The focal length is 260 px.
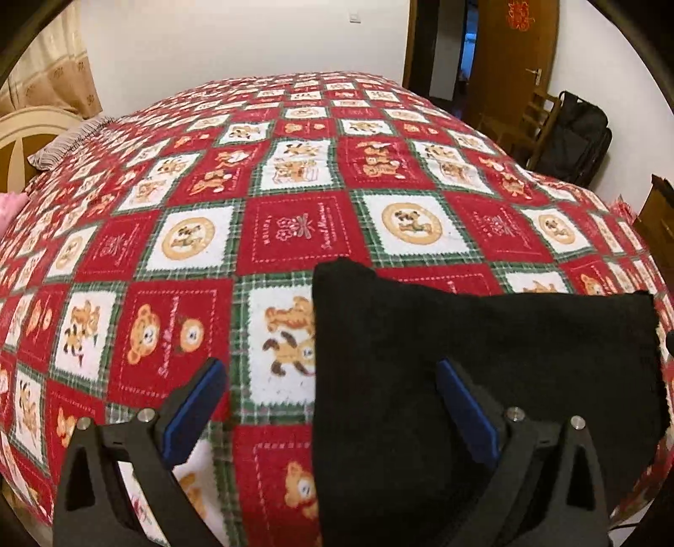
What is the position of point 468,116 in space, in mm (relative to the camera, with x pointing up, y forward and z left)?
(1582, 1749, -1291)

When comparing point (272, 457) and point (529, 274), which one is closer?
point (272, 457)

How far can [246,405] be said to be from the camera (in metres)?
0.123

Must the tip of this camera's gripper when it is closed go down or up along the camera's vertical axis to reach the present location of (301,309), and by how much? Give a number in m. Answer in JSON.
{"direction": "up", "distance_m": 0.021}

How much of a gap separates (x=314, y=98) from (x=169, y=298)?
565 millimetres

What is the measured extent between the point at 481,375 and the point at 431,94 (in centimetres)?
436.6

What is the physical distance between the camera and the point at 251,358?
14.0 cm

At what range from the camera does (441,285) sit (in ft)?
0.552

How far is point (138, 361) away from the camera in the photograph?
0.132 meters

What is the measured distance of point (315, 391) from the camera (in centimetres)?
12.6

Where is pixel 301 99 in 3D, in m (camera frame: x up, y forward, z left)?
(0.433, 0.480, 0.064)

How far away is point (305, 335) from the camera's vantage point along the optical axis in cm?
14.9

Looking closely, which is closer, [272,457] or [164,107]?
[272,457]

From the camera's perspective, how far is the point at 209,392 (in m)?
0.094

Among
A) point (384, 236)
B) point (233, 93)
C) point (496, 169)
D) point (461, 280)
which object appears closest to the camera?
point (461, 280)

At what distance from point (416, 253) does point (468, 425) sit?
136 mm

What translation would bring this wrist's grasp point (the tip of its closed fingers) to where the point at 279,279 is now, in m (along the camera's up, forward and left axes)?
(0.040, 0.043, 0.033)

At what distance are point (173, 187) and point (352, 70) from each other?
2115 mm

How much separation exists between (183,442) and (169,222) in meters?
0.217

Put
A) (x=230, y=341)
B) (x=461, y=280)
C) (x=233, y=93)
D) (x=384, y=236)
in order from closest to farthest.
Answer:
(x=230, y=341) → (x=461, y=280) → (x=384, y=236) → (x=233, y=93)

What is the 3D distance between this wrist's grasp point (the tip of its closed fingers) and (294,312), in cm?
4.0

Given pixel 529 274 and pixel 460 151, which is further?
pixel 460 151

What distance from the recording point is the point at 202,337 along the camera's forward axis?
0.146 meters

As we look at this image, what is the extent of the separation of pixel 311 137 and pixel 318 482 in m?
0.380

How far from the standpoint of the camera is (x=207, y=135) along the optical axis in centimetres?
34.9

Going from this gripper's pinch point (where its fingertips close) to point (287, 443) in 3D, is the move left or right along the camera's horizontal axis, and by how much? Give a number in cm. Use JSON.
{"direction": "left", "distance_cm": 2.1}

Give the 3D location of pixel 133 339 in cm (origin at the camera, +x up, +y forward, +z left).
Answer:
(-3.7, 14.0, 13.8)
